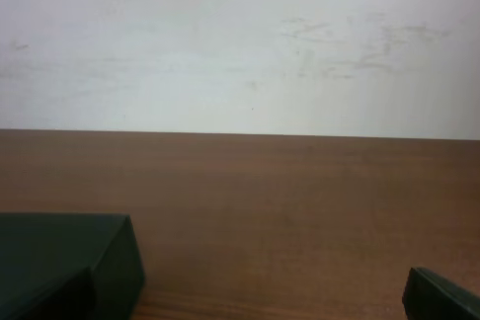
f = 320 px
<question>How long is a straight line from the fingertips to the container at (26,265) (millimeters)? No need to be exact.</question>
<answer>211</answer>
